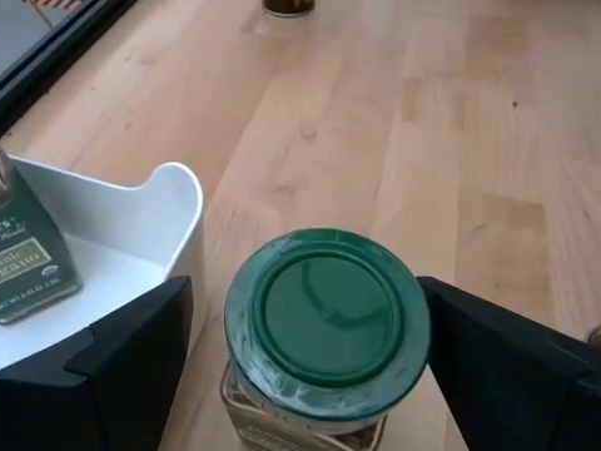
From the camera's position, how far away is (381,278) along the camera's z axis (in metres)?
0.090

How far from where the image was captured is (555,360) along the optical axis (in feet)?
0.217

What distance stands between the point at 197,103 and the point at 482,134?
198mm

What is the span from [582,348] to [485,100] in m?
0.273

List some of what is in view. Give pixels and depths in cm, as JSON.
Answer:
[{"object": "green-lidded jar", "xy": [326, 336], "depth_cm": 8.2}]

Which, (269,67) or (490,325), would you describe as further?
(269,67)

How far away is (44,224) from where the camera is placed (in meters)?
0.161

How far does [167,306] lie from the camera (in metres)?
0.083

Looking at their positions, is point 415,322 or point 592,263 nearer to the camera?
point 415,322

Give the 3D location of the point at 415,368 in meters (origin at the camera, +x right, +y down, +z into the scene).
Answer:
(0.022, 0.028, 0.080)

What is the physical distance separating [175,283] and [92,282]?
0.127 m

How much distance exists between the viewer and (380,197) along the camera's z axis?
0.246 m

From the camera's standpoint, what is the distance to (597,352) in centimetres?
7.0

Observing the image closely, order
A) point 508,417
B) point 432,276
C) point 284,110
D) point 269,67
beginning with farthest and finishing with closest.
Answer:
point 269,67 → point 284,110 → point 432,276 → point 508,417

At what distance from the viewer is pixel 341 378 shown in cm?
7.7

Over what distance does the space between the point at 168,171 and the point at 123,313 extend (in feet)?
0.259

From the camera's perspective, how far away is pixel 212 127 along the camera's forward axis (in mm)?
275

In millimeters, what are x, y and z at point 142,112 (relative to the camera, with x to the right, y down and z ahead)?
(-114, -81, 281)
